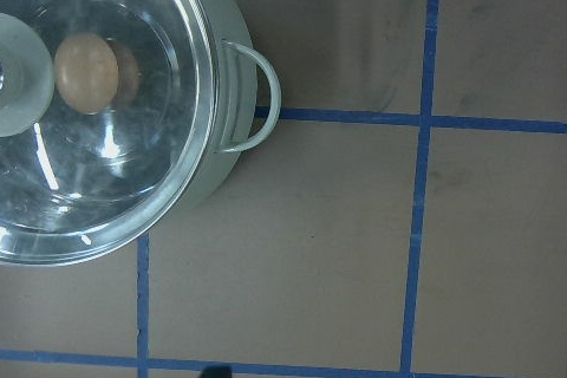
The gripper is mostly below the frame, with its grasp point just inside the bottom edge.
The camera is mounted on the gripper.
**Question:** In the tool frame, what's the up-or-down component of the offset to the lid from the tool axis? Give it in metres. Return JSON. Use signs: + is up.
**Answer:** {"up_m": 0.106}

**Question:** Where is the lid left-right relative to the gripper fingers, and how far? Give it in metres. Return JSON. Positive means left.
**Answer:** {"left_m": 0.196}

